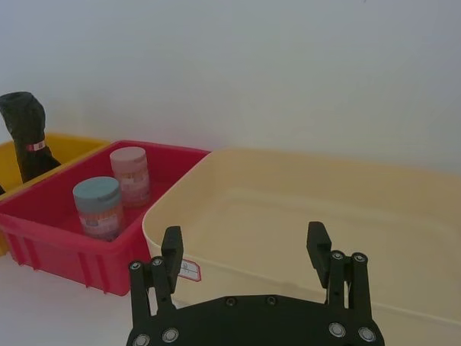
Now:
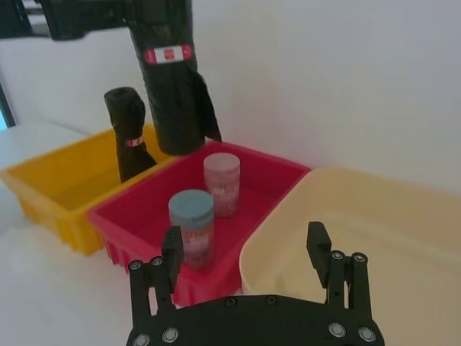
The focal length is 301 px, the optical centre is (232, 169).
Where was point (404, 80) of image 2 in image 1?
[271, 66]
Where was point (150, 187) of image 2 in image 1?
[56, 185]
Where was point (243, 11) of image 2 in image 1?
[132, 16]
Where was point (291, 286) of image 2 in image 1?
[201, 252]
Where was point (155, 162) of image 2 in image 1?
[59, 163]
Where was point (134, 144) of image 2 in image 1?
[36, 148]
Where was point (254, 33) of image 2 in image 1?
[145, 36]
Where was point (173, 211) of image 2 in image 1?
[77, 195]
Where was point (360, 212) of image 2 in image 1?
[258, 185]
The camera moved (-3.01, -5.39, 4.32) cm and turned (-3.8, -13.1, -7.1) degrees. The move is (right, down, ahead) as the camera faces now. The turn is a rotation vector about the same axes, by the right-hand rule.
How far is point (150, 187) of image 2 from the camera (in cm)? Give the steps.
Match in image 1: (56, 185)
Lens distortion: small
Corrected for the turn = (56, 185) rotated by (3.8, 13.1, 7.1) degrees = (139, 149)
Shift in y = 149 − 187 = -38 px
Pixels from centre = 149 − 169 = -20 px
Depth = (focal length × move down − pixels from centre × move ahead) ÷ shift = (301 × (-5.39) − (-20) × 4.32) ÷ (-38) = (-1622.39 − (-86.4)) ÷ (-38) = -1535.99 ÷ (-38) = 40.4 cm
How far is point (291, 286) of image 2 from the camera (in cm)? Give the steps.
Match in image 1: (201, 252)
Lens distortion: small
Corrected for the turn = (201, 252) rotated by (3.8, 13.1, 7.1) degrees = (261, 231)
Shift in y = 231 − 286 = -55 px
Pixels from centre = 231 − 169 = 62 px
Depth = (focal length × move down − pixels from centre × move ahead) ÷ shift = (301 × (-5.39) − 62 × 4.32) ÷ (-55) = (-1622.39 − 267.84) ÷ (-55) = -1890.23 ÷ (-55) = 34.4 cm
